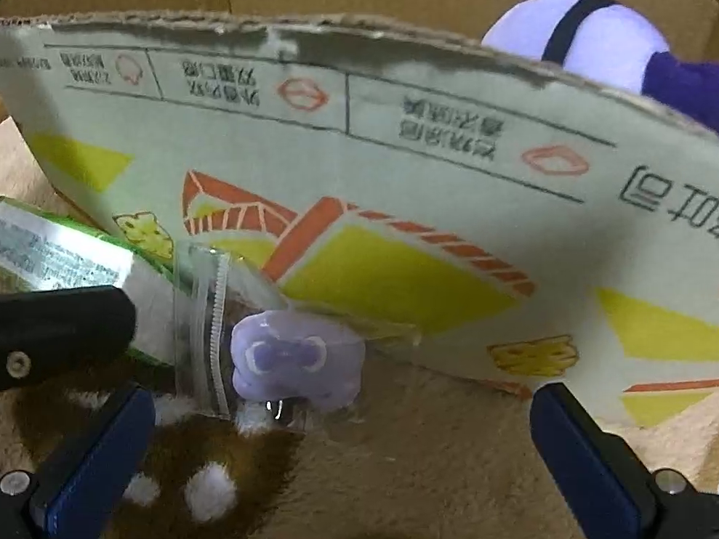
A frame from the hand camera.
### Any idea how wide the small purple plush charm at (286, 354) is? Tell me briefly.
0.025 metres, roughly.

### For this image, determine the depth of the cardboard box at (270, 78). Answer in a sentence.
The cardboard box at (270, 78) sits about 0.070 metres away.

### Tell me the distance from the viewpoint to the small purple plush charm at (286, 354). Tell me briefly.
Roughly 0.123 metres.

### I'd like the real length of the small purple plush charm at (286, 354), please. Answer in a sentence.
It measures roughly 0.039 metres.

